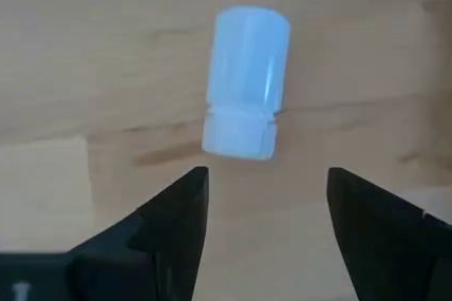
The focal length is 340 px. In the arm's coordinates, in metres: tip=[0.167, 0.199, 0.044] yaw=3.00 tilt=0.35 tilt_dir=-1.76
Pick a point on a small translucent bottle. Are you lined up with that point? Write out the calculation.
Small translucent bottle: at (247, 68)
Spot straight below the gripper: (261, 163)
Offset right in the picture ≈ -0.006 m
Offset up in the picture ≈ 0.041 m
Picture right, in the arm's axes = (cos(yaw), sin(yaw)) = (cos(3.00), sin(3.00)) = (-0.990, 0.141)
Picture up, in the arm's axes = (-sin(yaw), cos(yaw)) = (-0.141, -0.990)
Move = offset right · picture right + offset up · picture up = -0.006 · (-0.990, 0.141) + 0.041 · (-0.141, -0.990) = (0.000, -0.041) m
Goal = tip + move = (0.167, 0.199) + (0.000, -0.041) = (0.167, 0.158) m
Length of the move = √(0.000² + (-0.041)²) = 0.041 m
Lined up (within 0.02 m)? 0.041 ≥ 0.02, so no
